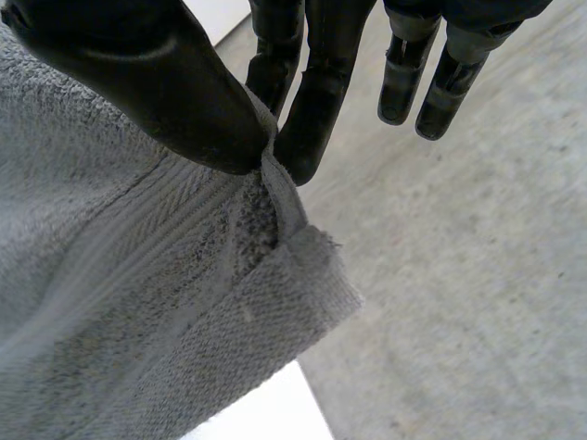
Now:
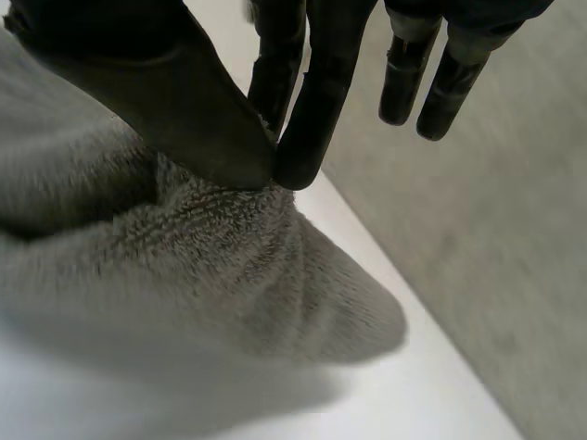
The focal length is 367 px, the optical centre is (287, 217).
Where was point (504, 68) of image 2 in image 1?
[354, 98]
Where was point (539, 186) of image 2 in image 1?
[361, 197]
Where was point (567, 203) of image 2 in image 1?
[377, 212]
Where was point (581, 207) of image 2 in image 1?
[386, 216]
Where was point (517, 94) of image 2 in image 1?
[359, 121]
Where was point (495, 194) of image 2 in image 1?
[331, 199]
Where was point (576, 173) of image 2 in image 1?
[386, 190]
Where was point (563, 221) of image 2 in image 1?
[372, 227]
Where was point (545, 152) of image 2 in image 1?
[370, 170]
